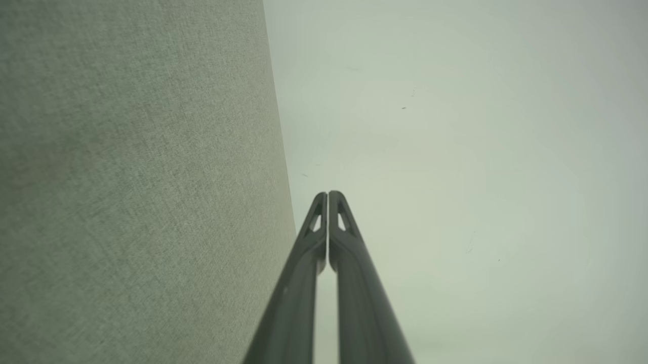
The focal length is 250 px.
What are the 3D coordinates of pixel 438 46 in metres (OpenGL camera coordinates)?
(0.183, 0.235, -0.384)

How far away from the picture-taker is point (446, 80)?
1.308ft

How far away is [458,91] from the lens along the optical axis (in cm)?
40.2

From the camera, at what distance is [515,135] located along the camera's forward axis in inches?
16.78

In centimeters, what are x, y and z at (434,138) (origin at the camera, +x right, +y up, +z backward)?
(20.1, 10.0, -44.4)

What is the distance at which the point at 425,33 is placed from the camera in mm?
379

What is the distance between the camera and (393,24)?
0.385m

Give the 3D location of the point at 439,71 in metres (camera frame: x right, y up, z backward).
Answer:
(0.188, 0.200, -0.396)

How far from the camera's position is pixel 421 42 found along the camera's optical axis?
1.266 ft

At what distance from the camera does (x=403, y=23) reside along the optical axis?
1.249ft

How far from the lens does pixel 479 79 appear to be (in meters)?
0.391

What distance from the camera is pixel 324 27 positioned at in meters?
0.404
